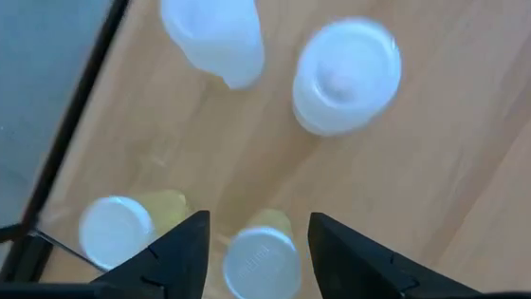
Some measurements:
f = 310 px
Operator: Reading this image like a line of Arabic text, which would you reach first, the white cap at (261, 267) or the small bottle at (347, 79)?
Robot: the small bottle
Operator: If the image is rotated 180 degrees, which side of the small bottle at (347, 79) does the white cap at (261, 267) end up on: right or left?
Robot: right
